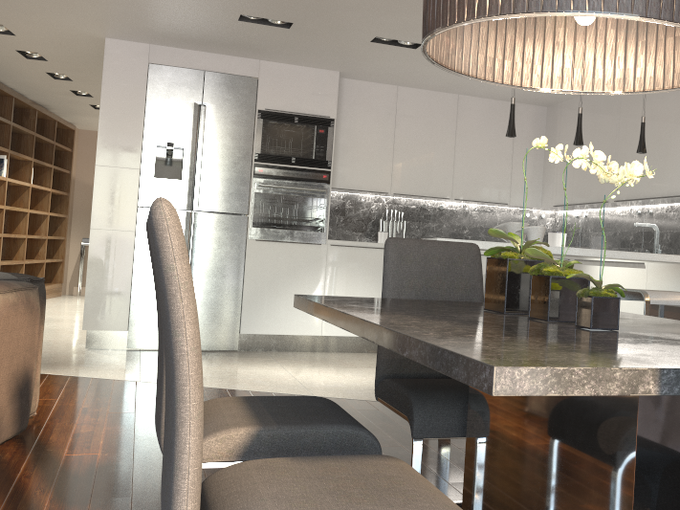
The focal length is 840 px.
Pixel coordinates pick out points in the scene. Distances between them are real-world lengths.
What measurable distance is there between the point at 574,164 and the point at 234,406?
1.07 m

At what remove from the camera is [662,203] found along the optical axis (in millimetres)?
6613

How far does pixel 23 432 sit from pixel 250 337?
3.42m

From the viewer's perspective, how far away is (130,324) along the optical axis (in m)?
7.26

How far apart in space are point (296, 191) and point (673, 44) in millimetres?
5802

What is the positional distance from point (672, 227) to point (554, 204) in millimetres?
1594

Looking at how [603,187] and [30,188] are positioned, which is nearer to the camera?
[603,187]

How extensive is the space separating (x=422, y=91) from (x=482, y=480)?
241 inches

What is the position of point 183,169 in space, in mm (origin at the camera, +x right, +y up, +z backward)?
(-1276, 710, -7300)

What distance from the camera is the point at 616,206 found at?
729 cm

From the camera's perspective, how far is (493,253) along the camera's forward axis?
228 cm

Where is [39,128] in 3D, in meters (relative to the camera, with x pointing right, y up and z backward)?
(-3.97, 1.71, -12.17)

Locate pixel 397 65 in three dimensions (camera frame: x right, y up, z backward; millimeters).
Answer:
(482, 1600, -7095)

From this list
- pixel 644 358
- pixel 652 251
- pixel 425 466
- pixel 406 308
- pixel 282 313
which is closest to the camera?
pixel 644 358

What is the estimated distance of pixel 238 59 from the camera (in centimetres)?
738

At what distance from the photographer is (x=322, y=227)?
7573mm

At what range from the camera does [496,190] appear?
8177 millimetres

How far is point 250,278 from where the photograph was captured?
7437 millimetres

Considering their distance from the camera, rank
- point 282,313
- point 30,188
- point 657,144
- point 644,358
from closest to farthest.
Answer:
1. point 644,358
2. point 657,144
3. point 282,313
4. point 30,188

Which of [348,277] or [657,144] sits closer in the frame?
[657,144]

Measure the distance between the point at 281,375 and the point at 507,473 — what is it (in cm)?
410

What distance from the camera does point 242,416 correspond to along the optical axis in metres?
2.12

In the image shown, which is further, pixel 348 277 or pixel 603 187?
pixel 348 277
